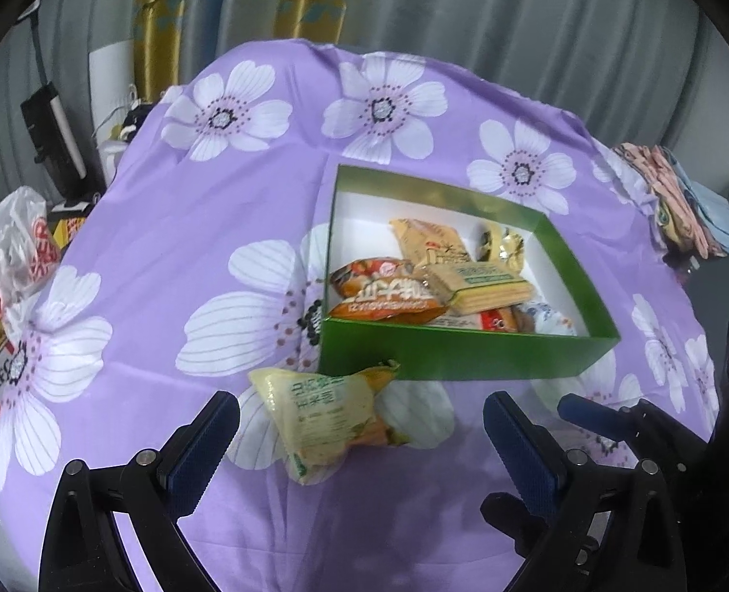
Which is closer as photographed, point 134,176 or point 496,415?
point 496,415

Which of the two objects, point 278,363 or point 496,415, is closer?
point 496,415

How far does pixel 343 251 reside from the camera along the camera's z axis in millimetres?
301

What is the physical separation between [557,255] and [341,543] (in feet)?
1.171

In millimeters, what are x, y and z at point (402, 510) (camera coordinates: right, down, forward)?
(25, 135, 153)

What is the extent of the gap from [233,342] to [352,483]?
0.134 meters

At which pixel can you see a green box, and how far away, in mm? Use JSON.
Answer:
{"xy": [468, 360], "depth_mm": 198}

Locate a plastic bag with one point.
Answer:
(15, 252)

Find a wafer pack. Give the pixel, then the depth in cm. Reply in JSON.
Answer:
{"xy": [482, 286], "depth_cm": 23.8}

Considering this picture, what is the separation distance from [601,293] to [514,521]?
43.4cm

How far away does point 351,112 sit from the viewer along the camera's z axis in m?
0.446

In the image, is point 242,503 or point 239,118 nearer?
point 242,503

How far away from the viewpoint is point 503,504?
0.085 metres

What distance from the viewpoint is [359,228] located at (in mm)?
330

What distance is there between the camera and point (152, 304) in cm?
20.9

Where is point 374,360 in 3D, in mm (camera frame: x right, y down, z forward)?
(7, 42, 192)

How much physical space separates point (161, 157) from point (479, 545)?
0.564 metres

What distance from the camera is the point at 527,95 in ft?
2.456

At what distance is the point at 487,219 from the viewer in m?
0.339

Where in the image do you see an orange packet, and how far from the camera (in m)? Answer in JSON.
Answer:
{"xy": [385, 299], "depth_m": 0.200}

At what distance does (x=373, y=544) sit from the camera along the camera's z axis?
0.134m
